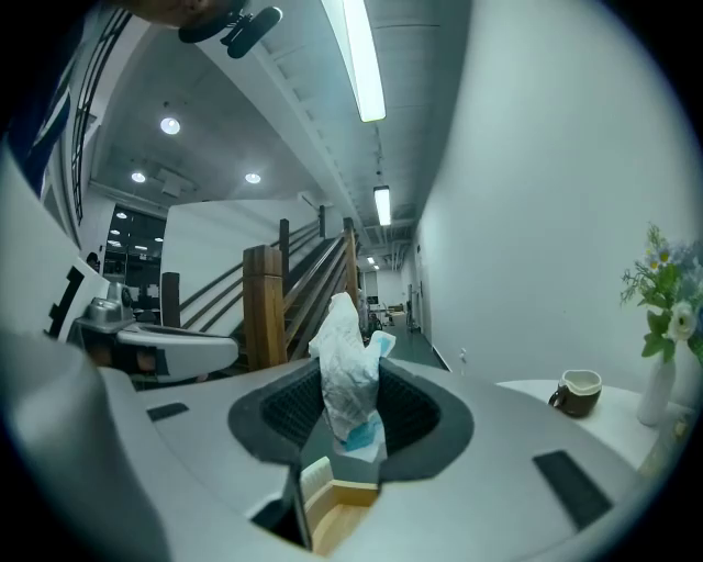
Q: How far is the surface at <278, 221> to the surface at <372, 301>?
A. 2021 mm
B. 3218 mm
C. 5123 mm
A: B
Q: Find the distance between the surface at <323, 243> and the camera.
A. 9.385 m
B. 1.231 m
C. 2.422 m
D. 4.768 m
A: D
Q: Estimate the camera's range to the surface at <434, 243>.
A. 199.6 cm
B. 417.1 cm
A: A
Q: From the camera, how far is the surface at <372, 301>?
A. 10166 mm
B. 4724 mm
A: B
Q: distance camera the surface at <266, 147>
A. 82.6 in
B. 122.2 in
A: A
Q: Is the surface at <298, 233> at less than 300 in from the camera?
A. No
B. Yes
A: B
